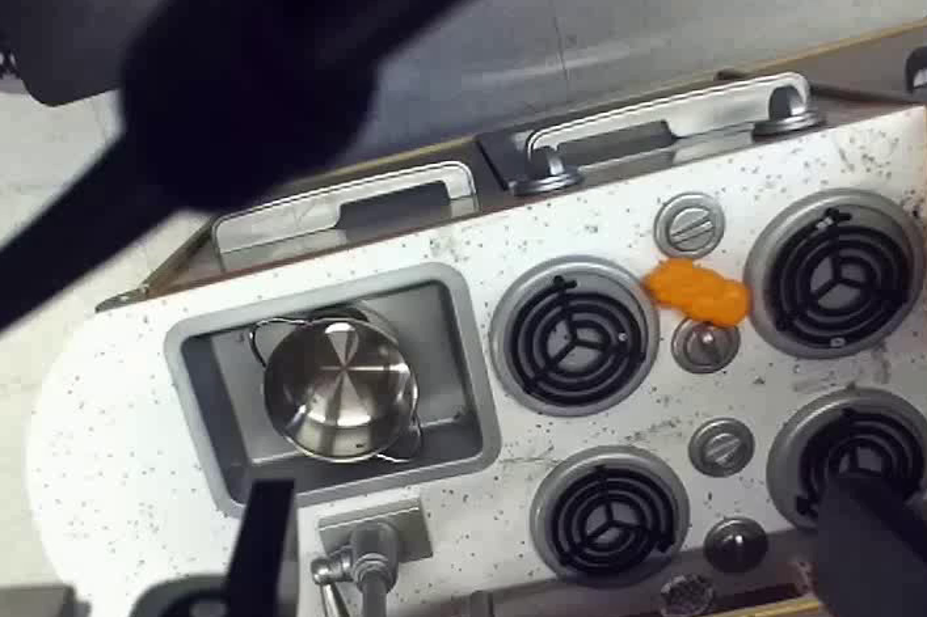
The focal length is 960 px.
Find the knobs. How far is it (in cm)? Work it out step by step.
Position in the image: (690, 225)
Endpoints: (654, 226), (724, 226)
Size in the image = 724 - 654 = 70 px
Physical size ≈ 5.2 cm
Distance from the camera = focal length * physical size / size in the image = 960 * 5.2 / 70 = 71.3 cm
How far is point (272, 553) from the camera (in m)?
0.130
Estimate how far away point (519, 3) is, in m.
1.224
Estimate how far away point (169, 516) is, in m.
0.852
